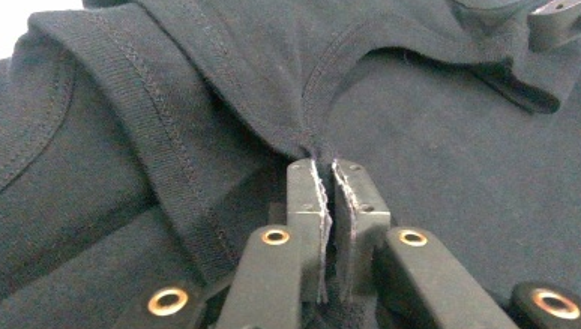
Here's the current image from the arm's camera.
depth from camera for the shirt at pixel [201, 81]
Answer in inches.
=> 3.7 in from the camera.
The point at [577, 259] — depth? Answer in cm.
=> About 15.0 cm from the camera.
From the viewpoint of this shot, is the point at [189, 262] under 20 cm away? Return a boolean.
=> true
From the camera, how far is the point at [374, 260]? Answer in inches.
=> Depth: 2.9 in.
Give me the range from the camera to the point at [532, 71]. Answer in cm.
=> I'd say 19.3 cm.
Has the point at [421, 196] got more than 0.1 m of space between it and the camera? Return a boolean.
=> true
